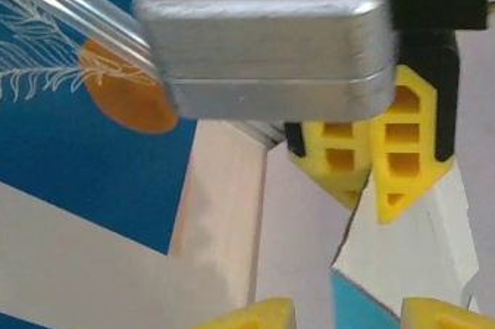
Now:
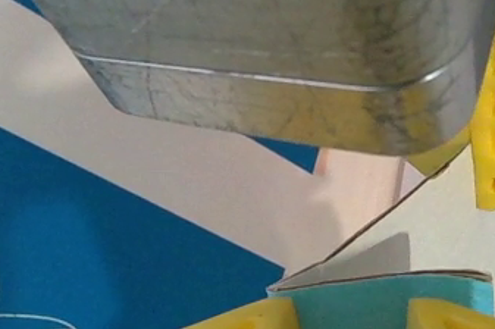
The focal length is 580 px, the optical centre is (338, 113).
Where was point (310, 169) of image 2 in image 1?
[165, 251]
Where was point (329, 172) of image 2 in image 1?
[184, 252]
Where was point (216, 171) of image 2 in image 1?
[62, 264]
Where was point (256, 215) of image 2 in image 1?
[108, 306]
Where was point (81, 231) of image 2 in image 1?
out of view
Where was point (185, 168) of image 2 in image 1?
[26, 265]
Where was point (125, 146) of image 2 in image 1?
out of view
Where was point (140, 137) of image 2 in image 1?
out of view
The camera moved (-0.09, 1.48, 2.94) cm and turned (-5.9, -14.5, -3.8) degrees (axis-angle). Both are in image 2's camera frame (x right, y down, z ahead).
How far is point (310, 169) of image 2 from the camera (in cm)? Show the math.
In image 1: (165, 251)
Lens distortion: small
Corrected for the turn = (165, 251) rotated by (5.9, 14.5, 3.8) degrees = (312, 178)
Parallax in y = 178 − 169 = 9 px, too small to triangulate
Depth ≈ 71.9 cm
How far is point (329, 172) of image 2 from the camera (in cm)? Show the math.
In image 1: (184, 252)
Lens distortion: small
Corrected for the turn = (184, 252) rotated by (5.9, 14.5, 3.8) degrees = (329, 181)
Parallax in y = 181 − 172 = 9 px, too small to triangulate
Depth ≈ 73.5 cm
